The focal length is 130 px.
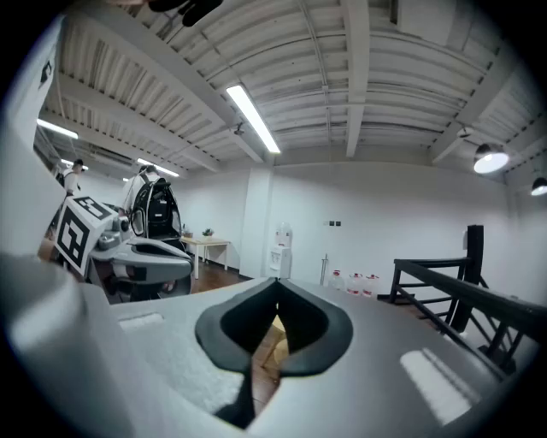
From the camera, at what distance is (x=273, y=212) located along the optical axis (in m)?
2.581

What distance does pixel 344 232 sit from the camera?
6.839 ft

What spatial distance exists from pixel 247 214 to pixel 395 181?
289.0cm

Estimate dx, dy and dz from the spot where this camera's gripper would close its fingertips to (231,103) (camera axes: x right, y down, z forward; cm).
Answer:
(-66.4, -170.3, 134.9)

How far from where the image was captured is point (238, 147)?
2.616 m

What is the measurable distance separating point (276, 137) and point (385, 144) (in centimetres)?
210.3

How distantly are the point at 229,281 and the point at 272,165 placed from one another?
2.481 meters

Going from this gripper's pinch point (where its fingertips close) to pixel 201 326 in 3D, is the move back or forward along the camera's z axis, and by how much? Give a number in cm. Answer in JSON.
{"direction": "back", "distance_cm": 5.7}

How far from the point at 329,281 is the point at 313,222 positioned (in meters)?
1.055

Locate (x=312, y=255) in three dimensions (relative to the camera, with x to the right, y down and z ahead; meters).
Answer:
(0.637, 0.708, 2.237)

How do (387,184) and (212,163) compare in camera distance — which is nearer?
(387,184)

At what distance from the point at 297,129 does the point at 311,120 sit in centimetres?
28.9

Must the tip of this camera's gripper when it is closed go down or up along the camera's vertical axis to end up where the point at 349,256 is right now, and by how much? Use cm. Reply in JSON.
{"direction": "down", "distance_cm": 63.3}

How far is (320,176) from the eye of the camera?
7.617ft

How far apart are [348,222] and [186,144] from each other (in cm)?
364.9

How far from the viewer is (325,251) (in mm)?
2164

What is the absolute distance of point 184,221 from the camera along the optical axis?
11.981 feet

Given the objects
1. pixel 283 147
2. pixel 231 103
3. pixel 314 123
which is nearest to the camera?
pixel 231 103

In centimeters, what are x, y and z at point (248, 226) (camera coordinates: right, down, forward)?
(-57.9, 19.7, 252.2)

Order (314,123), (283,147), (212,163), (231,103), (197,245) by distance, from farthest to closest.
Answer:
(212,163)
(283,147)
(197,245)
(314,123)
(231,103)

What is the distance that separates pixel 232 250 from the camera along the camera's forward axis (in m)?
2.853

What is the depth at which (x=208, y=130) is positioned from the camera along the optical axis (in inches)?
78.85

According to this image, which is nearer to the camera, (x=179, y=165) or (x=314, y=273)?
(x=314, y=273)

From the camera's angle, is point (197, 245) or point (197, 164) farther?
point (197, 164)

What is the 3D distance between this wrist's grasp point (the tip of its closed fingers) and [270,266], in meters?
2.258

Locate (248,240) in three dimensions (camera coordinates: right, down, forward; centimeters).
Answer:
(-57.5, 48.4, 248.5)

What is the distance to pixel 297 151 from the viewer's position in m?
2.483
